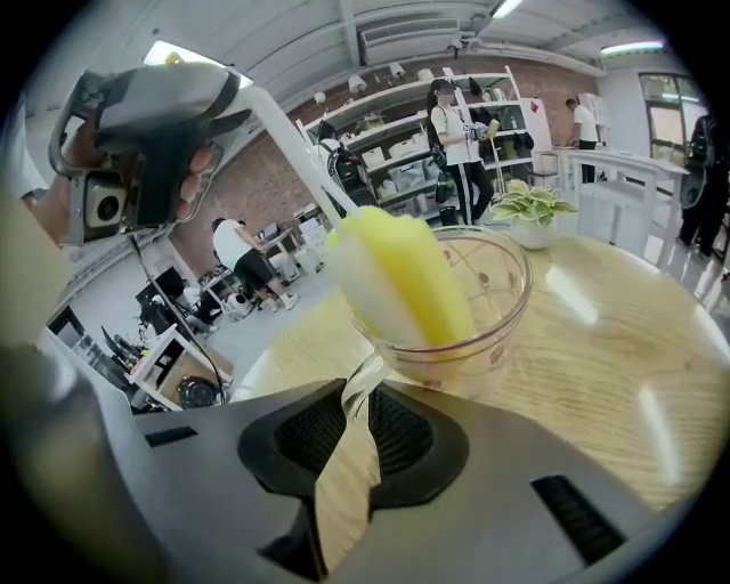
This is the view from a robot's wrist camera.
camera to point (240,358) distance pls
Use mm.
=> 1645 millimetres
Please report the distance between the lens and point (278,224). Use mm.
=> 2809 millimetres
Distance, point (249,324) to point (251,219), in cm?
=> 196.6 centimetres
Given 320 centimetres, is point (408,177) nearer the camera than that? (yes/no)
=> Yes
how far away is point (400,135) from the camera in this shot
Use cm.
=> 188.7 centimetres
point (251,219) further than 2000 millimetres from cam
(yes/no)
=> Yes
